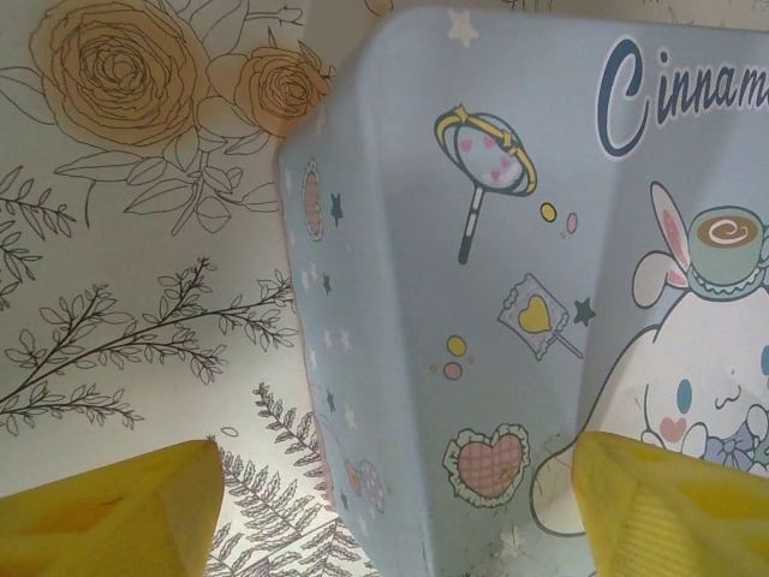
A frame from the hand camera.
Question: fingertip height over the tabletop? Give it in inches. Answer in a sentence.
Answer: The tips are 2.3 inches up.

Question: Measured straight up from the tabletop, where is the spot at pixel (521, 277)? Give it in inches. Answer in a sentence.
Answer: Its height is 2.9 inches.

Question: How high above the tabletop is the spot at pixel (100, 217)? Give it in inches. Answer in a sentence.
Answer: It's 0.0 inches up.

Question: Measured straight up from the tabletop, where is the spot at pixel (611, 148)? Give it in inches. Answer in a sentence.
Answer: Its height is 2.9 inches.

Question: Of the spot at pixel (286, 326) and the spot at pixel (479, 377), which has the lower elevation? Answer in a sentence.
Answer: The spot at pixel (286, 326) is lower.

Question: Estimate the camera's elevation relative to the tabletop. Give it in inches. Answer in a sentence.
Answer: The camera is at 5.5 inches.

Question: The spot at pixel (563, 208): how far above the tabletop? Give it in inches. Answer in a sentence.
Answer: It's 2.9 inches up.

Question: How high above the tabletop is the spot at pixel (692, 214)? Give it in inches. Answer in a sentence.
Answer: Its height is 2.9 inches.

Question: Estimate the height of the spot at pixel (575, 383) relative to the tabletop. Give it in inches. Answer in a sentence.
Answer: Its height is 2.9 inches.

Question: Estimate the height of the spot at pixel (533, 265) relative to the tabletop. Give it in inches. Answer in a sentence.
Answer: Its height is 2.9 inches.

